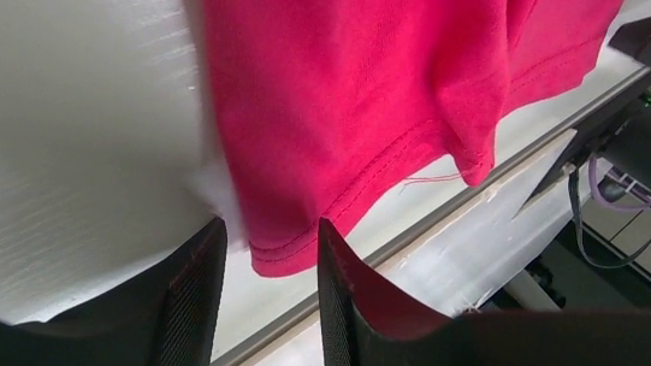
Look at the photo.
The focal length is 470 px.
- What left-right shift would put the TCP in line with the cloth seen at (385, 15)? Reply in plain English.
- 3.1 centimetres right, approximately.
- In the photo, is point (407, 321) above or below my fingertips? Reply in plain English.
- Point (407, 321) appears below the fingertips in the photo.
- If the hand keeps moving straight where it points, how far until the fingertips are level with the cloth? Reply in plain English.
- It's 2.6 centimetres.
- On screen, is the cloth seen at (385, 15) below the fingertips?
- No.
